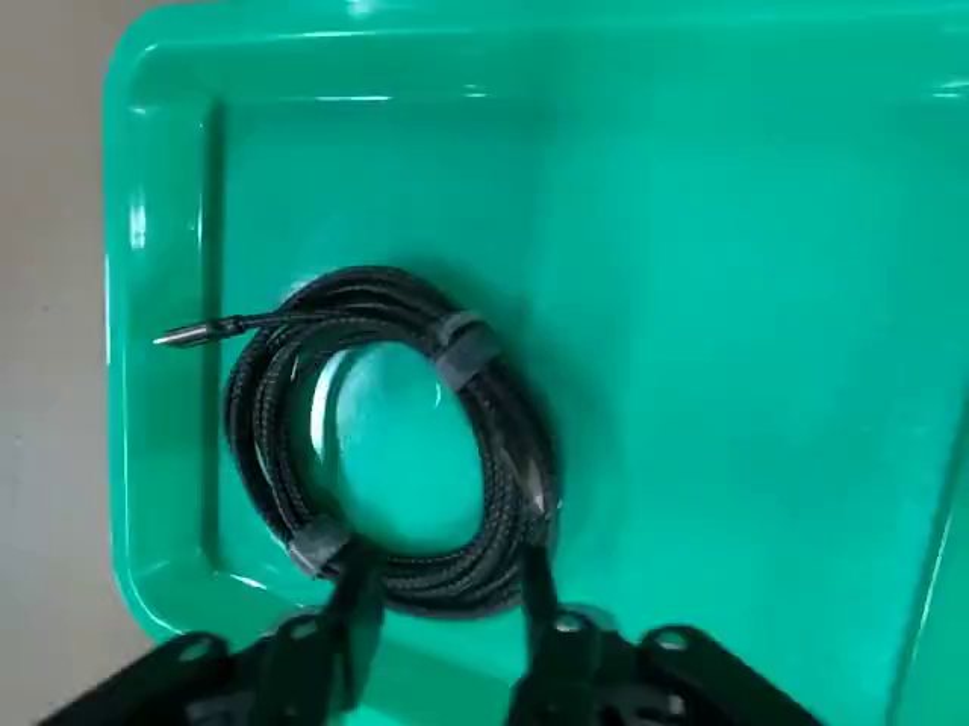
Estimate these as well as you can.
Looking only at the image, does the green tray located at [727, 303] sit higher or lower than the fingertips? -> Higher.
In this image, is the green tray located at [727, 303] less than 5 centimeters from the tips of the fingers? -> Nope.
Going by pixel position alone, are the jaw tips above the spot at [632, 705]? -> Yep.
